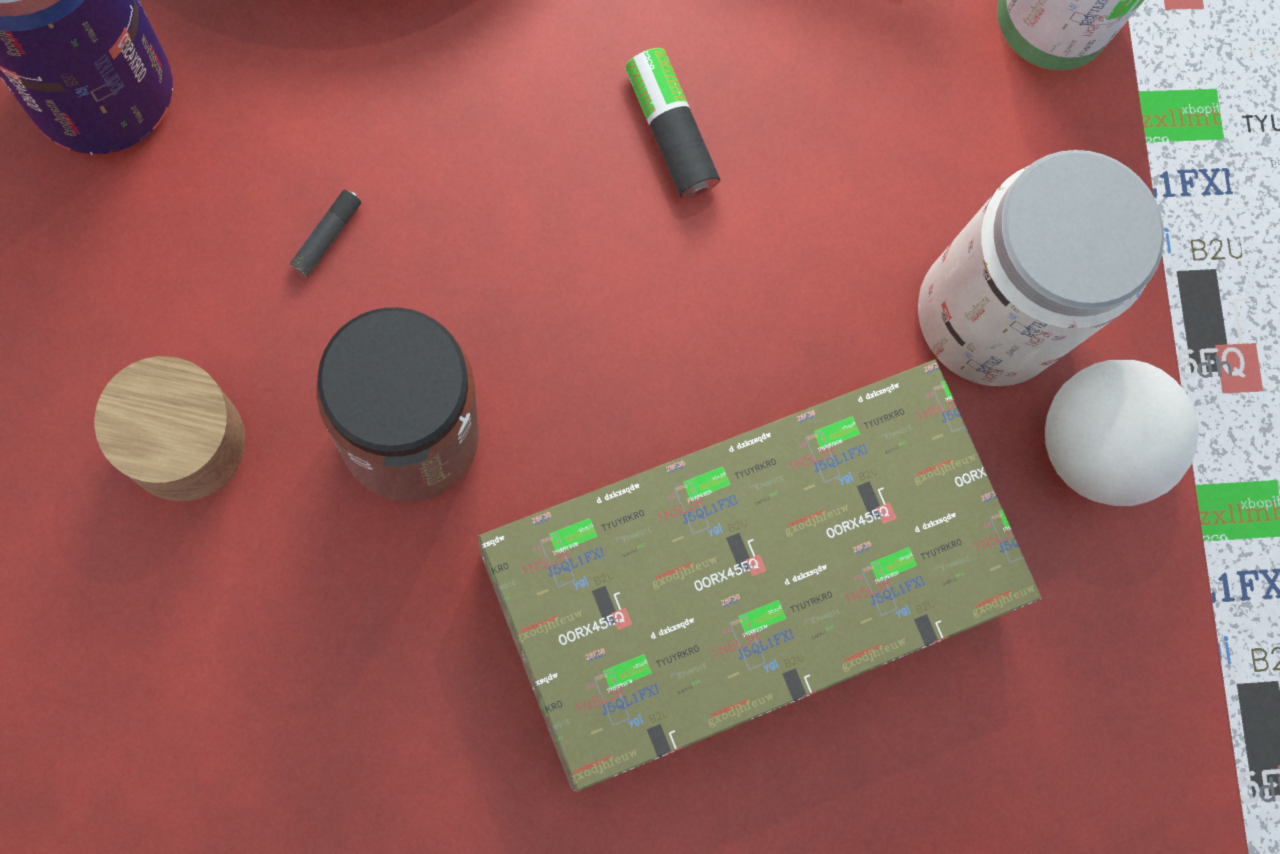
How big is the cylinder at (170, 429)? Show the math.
Real size ~ 6.8 cm
Edges: (116, 375), (224, 483)
Size in pixels = sqrt((224 - 116)**2 + (483 - 375)**2) = 153 px
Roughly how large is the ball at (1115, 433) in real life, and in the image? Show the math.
Real size ~ 6.5 cm
Edges: (1045, 433), (1197, 433)
Size in pixels = 1197 - 1045 = 152 px
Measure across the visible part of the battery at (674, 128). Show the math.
Real size ~ 7.3 cm
Edges: (642, 52), (702, 193)
Size in pixels = sqrt((702 - 642)**2 + (193 - 52)**2) = 153 px
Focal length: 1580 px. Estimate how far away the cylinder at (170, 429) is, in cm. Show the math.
Depth = focal length * real size / size in pixels = 1580 * 6.8 / 153 = 70.2 cm
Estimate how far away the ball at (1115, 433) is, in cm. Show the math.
Depth = focal length * real size / size in pixels = 1580 * 6.5 / 152 = 67.6 cm
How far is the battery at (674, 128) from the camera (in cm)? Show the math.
Depth = focal length * real size / size in pixels = 1580 * 7.3 / 153 = 75.4 cm
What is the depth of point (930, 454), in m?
0.681
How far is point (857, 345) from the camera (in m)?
0.752
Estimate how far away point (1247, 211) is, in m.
1.472
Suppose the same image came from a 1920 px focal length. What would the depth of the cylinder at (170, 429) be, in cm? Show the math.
Depth = focal length * real size / size in pixels = 1920 * 6.8 / 153 = 85.3 cm
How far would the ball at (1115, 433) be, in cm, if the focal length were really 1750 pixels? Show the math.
Depth = focal length * real size / size in pixels = 1750 * 6.5 / 152 = 74.8 cm
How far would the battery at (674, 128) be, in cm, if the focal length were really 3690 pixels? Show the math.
Depth = focal length * real size / size in pixels = 3690 * 7.3 / 153 = 176.1 cm
